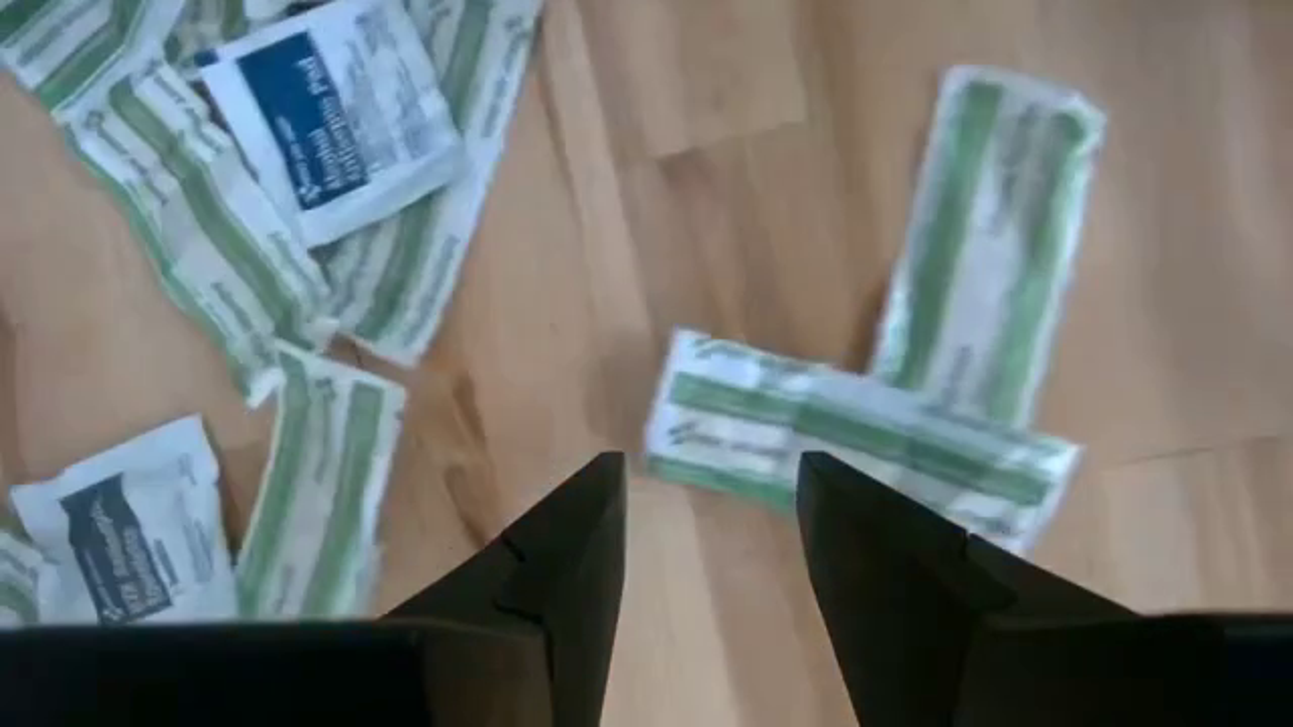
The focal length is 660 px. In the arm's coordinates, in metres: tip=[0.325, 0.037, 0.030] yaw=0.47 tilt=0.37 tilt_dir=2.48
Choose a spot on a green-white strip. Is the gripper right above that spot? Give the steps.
Green-white strip: at (859, 433)
Spot straight below the gripper: (735, 442)
Error right in the image: about 0.027 m
Error up in the image: about 0.003 m
Image right, in the arm's axes = (cos(yaw), sin(yaw)) = (cos(0.47), sin(0.47)) = (0.892, 0.453)
Image up, in the arm's axes = (-sin(yaw), cos(yaw)) = (-0.453, 0.892)
Move = error right * image right + error up * image up = 0.027 * (0.892, 0.453) + 0.003 * (-0.453, 0.892) = (0.023, 0.015) m
Target = tip + move = (0.325, 0.037) + (0.023, 0.015) = (0.348, 0.052) m
Distance to move = sqrt(0.023^2 + 0.015^2) = 0.027 m
Lined up (within 0.02 m)? 0.027 >= 0.02, so no
